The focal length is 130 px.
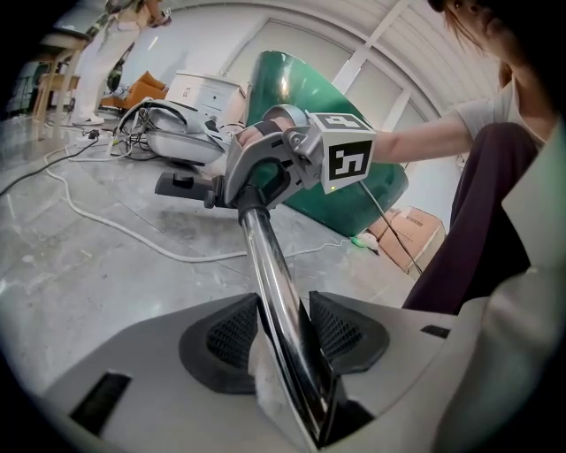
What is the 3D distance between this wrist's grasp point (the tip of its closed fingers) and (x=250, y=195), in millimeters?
130

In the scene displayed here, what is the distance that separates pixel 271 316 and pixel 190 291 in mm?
132

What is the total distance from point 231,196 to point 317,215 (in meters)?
0.643

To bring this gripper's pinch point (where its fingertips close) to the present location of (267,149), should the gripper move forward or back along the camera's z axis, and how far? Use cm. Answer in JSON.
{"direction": "forward", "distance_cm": 2.8}

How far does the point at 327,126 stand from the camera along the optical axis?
12.0 centimetres

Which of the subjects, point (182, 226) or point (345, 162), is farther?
point (182, 226)

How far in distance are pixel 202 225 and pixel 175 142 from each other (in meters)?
0.313

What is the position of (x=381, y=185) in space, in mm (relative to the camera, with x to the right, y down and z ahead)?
(538, -233, 619)

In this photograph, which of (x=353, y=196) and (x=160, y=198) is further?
(x=353, y=196)

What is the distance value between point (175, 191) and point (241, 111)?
2.028m

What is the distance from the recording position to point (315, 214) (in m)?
0.748

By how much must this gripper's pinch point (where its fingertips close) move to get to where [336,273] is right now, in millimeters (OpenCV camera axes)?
(154, 89, 271)

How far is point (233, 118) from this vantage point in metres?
1.373

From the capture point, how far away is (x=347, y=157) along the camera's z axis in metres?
0.139

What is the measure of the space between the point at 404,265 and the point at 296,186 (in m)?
1.557

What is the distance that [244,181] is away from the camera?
160mm

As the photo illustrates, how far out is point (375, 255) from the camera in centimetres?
93.6

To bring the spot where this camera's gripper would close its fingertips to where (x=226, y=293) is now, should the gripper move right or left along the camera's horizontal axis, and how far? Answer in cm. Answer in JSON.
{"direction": "left", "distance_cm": 9.0}

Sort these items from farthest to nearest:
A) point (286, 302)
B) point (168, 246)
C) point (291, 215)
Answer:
point (291, 215) → point (168, 246) → point (286, 302)

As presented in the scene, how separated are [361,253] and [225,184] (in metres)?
0.824

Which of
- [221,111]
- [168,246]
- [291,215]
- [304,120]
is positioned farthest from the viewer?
[221,111]

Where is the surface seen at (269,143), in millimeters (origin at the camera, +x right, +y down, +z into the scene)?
(-16, -93, 134)

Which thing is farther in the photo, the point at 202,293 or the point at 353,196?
the point at 353,196

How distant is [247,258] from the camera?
253 mm

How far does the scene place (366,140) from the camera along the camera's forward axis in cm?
12.0

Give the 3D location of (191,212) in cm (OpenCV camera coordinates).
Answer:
(-21.4, -3.5, 27.3)

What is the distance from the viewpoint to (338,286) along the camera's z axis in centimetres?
32.9
